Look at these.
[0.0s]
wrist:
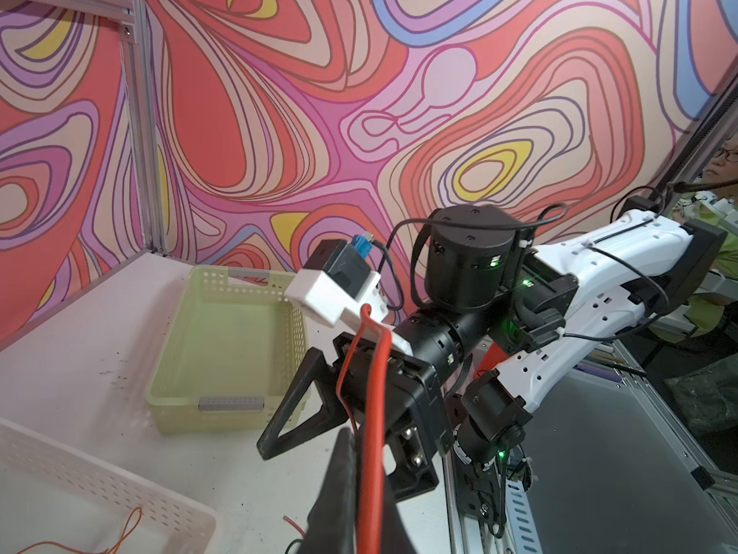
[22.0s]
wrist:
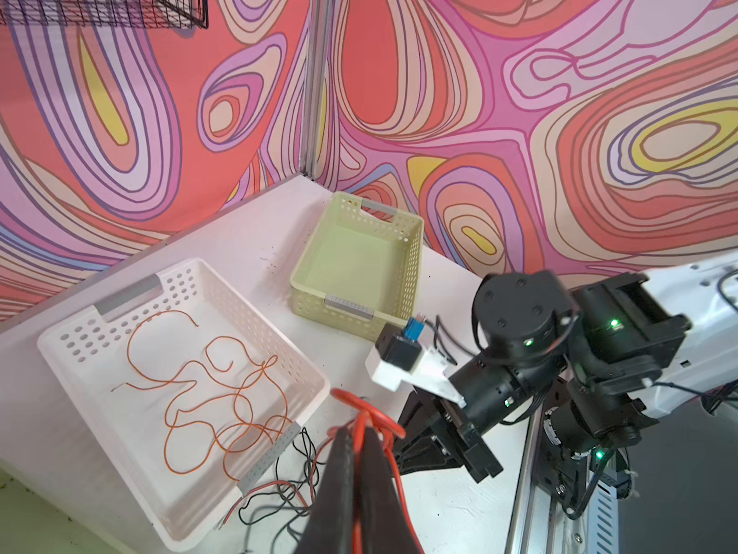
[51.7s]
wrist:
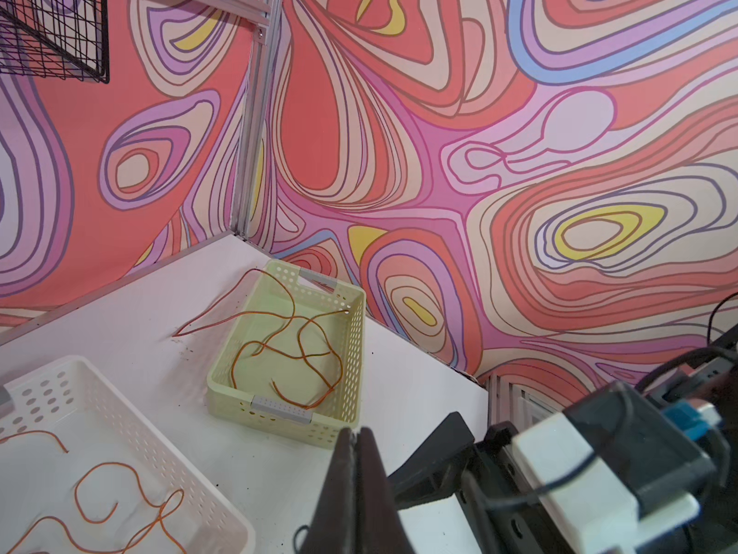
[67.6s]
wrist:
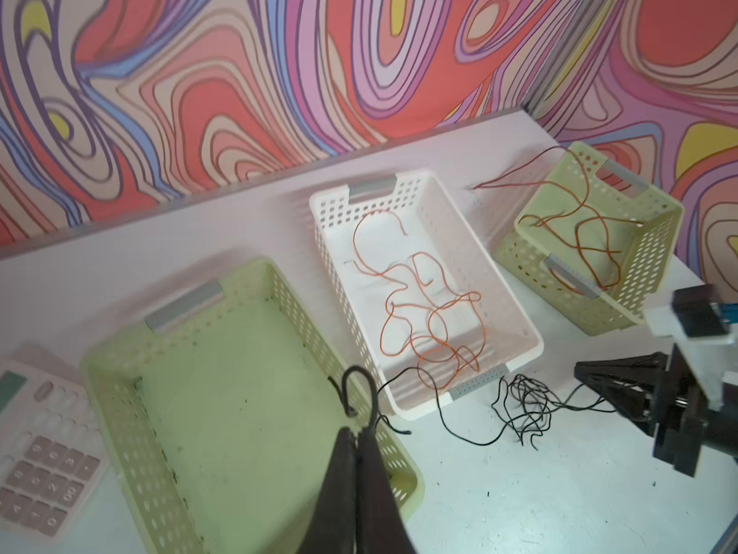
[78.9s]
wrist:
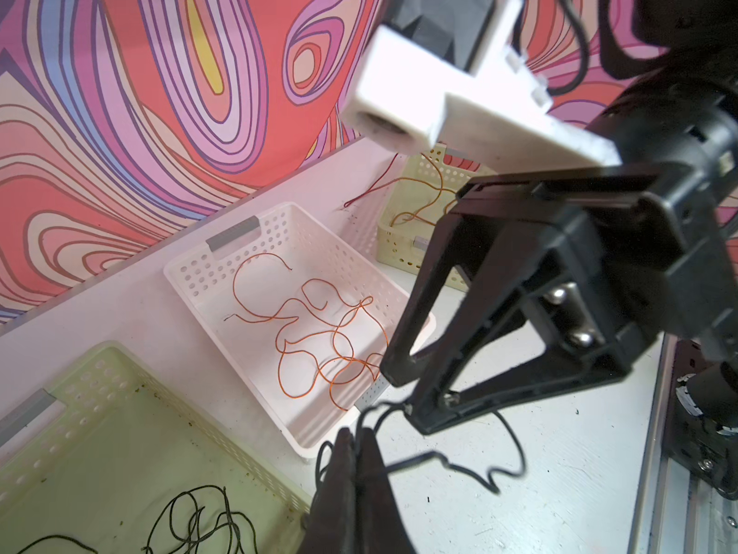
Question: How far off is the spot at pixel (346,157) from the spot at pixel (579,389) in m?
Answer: 0.708 m.

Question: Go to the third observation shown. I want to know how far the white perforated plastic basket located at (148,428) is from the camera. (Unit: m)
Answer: 0.327 m.

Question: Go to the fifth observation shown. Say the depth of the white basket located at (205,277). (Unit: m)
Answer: 0.437 m.

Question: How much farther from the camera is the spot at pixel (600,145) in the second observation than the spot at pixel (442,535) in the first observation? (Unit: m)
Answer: 0.129 m.

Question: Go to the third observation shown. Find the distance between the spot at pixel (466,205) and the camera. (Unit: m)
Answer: 0.608 m.

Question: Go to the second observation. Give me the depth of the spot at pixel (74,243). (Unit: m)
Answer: 0.481 m.

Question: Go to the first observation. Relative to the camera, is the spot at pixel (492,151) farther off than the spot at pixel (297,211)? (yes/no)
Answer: No.

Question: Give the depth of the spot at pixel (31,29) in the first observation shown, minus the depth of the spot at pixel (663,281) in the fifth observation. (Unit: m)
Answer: 0.314 m.

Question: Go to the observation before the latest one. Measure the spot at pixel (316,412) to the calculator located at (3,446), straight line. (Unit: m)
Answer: 0.309 m.

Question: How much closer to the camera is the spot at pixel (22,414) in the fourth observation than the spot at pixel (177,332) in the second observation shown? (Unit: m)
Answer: 0.168 m.

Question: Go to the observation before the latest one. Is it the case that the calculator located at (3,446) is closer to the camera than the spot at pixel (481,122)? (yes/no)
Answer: Yes.

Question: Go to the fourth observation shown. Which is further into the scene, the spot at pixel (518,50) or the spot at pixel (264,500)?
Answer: The spot at pixel (518,50).

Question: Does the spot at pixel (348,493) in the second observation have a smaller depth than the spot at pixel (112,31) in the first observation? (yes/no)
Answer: Yes.

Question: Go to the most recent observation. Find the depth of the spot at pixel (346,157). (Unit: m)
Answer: 0.745 m.

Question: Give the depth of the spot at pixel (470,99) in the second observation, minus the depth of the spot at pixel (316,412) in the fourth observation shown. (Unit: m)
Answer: 0.240 m.

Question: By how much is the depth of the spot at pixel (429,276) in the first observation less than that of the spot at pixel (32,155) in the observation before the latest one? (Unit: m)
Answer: 0.109 m.

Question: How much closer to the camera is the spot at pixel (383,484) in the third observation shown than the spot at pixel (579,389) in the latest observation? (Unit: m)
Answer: 0.054 m.

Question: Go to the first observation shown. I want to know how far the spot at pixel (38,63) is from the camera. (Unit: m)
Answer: 0.431 m.

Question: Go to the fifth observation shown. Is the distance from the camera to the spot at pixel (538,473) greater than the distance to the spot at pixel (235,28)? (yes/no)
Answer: No.

